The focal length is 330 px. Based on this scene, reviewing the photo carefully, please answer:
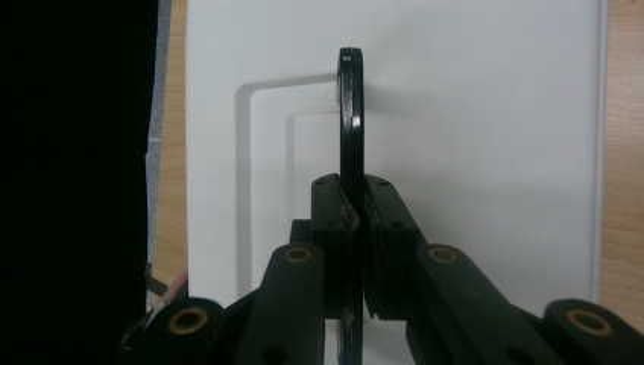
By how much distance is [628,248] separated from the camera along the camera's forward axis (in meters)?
0.224

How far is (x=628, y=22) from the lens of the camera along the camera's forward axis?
22.0 cm

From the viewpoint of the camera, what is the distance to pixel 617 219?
0.226 metres

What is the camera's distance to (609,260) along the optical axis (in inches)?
9.02

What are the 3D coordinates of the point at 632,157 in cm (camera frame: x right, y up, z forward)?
(21.0, 1.7, 22.1)

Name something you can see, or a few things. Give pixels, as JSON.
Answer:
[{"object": "thin black handle", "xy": [350, 120]}, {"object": "white lid", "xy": [486, 137]}]

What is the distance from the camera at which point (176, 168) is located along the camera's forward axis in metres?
0.431

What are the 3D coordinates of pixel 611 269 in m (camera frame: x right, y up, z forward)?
(0.202, -0.061, 0.229)

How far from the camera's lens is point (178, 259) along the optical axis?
438mm

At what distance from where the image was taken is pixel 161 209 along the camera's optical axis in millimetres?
449

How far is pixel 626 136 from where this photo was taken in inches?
8.76
